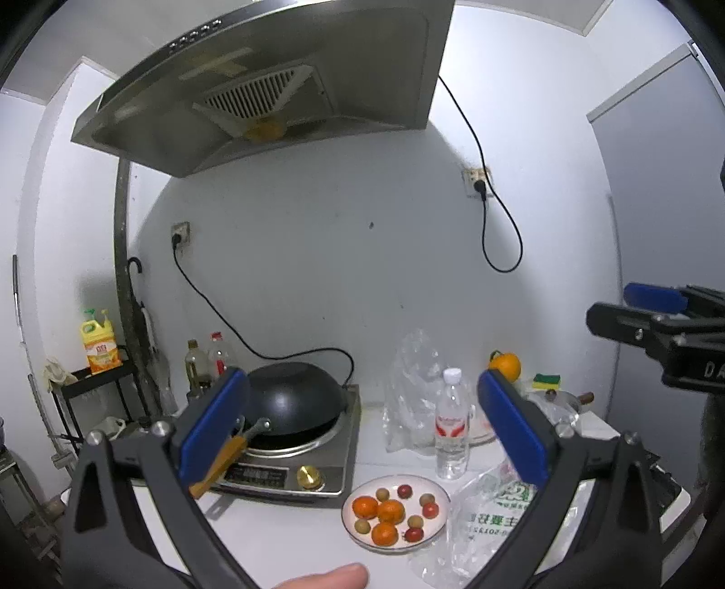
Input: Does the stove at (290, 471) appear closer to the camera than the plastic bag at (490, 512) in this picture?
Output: no
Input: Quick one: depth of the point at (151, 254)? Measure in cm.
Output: 85.6
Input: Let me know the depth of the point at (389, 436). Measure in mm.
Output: 550
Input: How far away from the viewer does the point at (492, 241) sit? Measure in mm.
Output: 735
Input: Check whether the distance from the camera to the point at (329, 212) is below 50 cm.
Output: no
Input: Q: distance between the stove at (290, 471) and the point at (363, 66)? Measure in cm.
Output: 82.8
